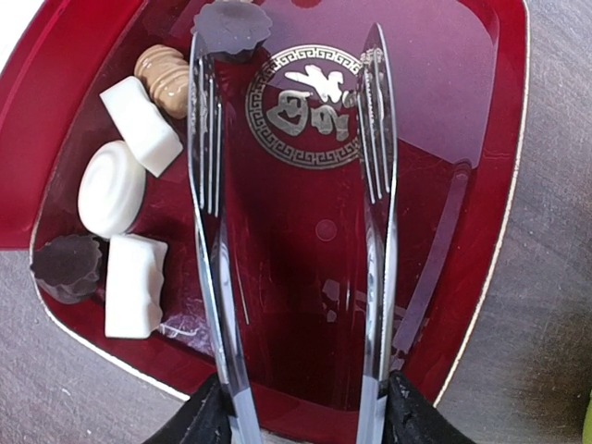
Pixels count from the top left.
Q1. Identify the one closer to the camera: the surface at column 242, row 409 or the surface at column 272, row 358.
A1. the surface at column 242, row 409

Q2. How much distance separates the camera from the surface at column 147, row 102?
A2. 9.9 centimeters

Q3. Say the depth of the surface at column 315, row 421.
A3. 10.1 centimeters

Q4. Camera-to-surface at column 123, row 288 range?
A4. 9.1 centimeters

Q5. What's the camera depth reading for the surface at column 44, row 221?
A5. 9.6 centimeters

